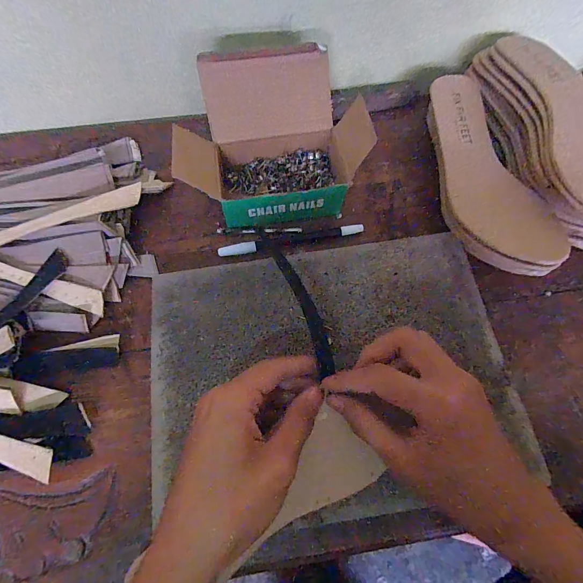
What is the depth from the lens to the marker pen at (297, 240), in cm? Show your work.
Edges: (216, 252), (363, 226)
Real size parallel to the image plane ≈ 14.6 cm
Apparent size = √((363 − 216)² + (252 − 226)²) = 149 px
Focal length ≈ 330 px
Distance = focal length × real size / apparent size = 330 × 14.6 / 149 = 32.3 cm
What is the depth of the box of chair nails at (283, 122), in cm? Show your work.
Edges: (172, 135), (376, 135)
Real size parallel to the image plane ≈ 19.4 cm
Apparent size = 376 − 172 = 204 px
Distance = focal length × real size / apparent size = 330 × 19.4 / 204 = 31.4 cm
